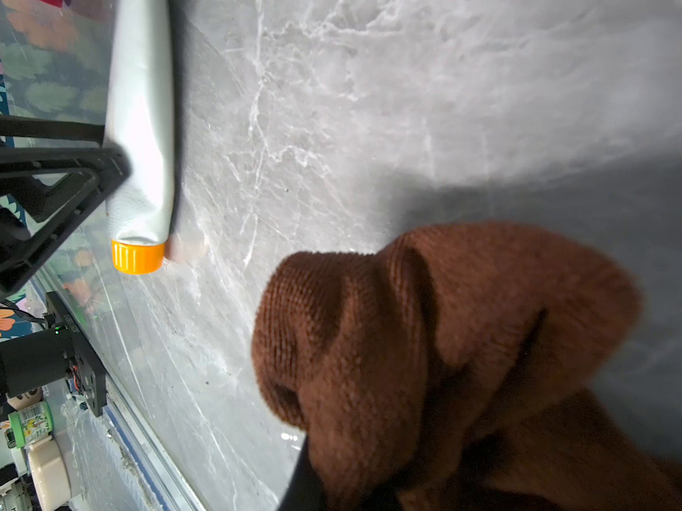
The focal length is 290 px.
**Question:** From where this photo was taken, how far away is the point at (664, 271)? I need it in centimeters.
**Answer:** 6.5 cm, roughly.

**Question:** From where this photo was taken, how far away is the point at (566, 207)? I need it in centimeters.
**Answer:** 7.2 cm, roughly.

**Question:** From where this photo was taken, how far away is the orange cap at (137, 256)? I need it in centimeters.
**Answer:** 17.0 cm, roughly.

